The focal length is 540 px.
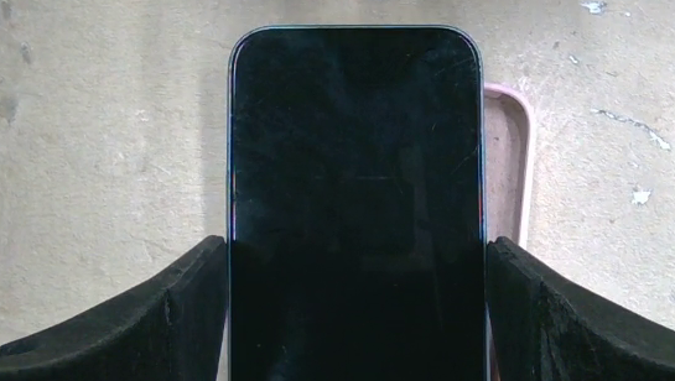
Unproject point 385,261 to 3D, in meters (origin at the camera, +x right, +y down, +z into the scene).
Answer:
(0.013, 0.019, 0.142)

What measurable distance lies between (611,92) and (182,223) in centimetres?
15.4

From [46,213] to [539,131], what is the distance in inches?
6.55

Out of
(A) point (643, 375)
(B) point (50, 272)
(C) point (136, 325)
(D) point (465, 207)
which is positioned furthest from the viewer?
(B) point (50, 272)

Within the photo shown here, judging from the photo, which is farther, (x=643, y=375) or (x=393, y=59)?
(x=393, y=59)

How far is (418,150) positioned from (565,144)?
0.07 meters

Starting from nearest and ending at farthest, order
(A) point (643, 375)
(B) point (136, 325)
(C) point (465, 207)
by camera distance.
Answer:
(A) point (643, 375) < (B) point (136, 325) < (C) point (465, 207)

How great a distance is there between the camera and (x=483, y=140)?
0.476 ft

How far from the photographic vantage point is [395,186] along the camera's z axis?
14.3 centimetres

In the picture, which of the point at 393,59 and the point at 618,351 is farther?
the point at 393,59

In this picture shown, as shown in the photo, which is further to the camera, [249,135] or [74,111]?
[74,111]

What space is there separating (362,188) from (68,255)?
0.330 feet

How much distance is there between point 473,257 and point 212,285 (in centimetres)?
6.7

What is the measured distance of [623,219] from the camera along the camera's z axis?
0.18 meters

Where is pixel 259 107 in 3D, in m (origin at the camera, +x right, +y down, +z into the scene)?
(-0.021, -0.023, 0.147)

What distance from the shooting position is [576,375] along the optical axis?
0.08 metres

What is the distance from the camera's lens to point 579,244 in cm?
17.5

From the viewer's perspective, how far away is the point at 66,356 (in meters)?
0.07

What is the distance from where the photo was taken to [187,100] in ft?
0.61

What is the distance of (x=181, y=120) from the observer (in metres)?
0.18

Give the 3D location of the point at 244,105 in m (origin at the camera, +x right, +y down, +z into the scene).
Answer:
(-0.025, -0.023, 0.148)

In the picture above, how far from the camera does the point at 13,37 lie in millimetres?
190

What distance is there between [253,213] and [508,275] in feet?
0.22
